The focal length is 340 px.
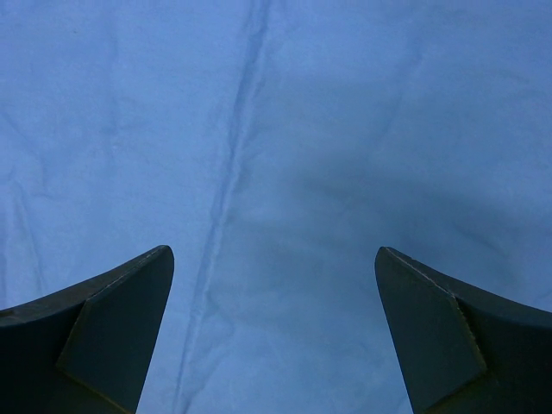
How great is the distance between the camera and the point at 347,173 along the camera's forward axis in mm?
227

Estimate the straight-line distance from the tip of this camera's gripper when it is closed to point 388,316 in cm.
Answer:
5.6

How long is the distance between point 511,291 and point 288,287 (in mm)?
150

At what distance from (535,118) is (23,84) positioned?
0.348 metres

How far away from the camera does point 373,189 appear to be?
0.226 meters

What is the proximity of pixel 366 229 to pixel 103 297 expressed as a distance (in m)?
0.178

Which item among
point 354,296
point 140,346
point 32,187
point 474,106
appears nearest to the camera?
point 140,346

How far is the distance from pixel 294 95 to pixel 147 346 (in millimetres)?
170

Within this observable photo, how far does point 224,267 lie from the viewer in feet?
0.821

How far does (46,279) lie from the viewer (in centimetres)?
27.4

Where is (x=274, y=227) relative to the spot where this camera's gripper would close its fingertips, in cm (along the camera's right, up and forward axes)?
(0.3, 0.4, 9.0)

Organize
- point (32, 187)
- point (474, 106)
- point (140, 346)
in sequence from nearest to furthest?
point (140, 346) → point (474, 106) → point (32, 187)

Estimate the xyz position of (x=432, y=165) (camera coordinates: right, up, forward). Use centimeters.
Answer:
(10.2, 2.6, 21.8)

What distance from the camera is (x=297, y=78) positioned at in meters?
0.220

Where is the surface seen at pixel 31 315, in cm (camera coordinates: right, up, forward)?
(-5.3, -2.4, 7.3)

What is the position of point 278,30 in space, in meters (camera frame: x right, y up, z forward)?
(0.003, 0.113, 0.217)

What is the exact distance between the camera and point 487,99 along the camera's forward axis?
0.207 meters

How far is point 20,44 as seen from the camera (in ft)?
0.794

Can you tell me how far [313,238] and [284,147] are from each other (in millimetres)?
66

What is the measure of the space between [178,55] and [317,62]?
0.094 meters

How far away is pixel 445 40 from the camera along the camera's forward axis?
0.205 m

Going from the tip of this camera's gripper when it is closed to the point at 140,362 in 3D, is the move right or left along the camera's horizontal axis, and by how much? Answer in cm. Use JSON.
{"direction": "left", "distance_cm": 4.3}

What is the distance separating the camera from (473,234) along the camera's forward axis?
222 millimetres

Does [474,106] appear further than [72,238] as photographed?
No

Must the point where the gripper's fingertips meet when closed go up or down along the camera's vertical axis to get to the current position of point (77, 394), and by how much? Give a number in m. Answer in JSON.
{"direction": "down", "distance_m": 0.026}

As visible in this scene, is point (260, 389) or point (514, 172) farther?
point (260, 389)

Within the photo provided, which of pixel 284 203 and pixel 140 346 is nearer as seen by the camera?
pixel 140 346
